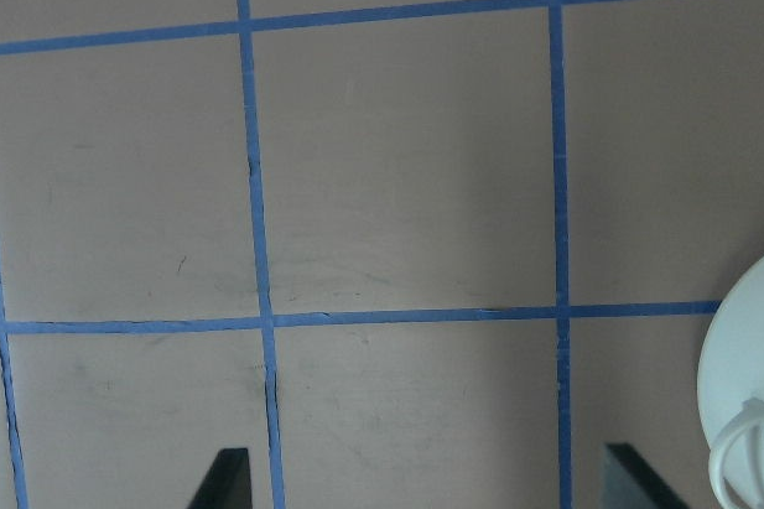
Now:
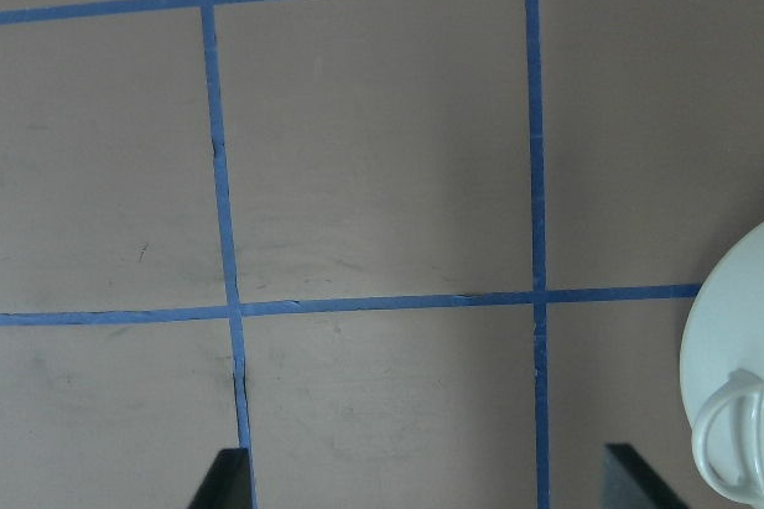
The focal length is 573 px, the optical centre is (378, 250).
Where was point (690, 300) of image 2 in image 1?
[710, 316]
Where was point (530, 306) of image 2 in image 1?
[553, 320]
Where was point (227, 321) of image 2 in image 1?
[259, 331]
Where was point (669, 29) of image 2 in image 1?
[689, 53]
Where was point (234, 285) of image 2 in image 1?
[267, 297]
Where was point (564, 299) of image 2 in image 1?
[586, 314]
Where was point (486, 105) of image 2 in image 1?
[510, 127]
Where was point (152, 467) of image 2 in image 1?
[186, 472]
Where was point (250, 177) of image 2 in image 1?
[284, 194]
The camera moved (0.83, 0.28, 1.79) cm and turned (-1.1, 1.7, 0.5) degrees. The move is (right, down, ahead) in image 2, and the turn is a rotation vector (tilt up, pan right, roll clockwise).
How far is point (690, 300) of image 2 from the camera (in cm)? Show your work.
In image 1: (710, 316)
Lens distortion: small
Corrected for the turn = (710, 316) rotated by (1.1, -1.7, -0.5) degrees = (688, 301)
Disparity in x = 688 - 690 = -2 px, too small to triangulate
Depth: about 42.9 cm
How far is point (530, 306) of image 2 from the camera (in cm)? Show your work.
In image 1: (553, 320)
Lens distortion: small
Corrected for the turn = (553, 320) rotated by (1.1, -1.7, -0.5) degrees = (535, 307)
Disparity in x = 535 - 530 = 5 px, too small to triangulate
Depth: about 44.0 cm
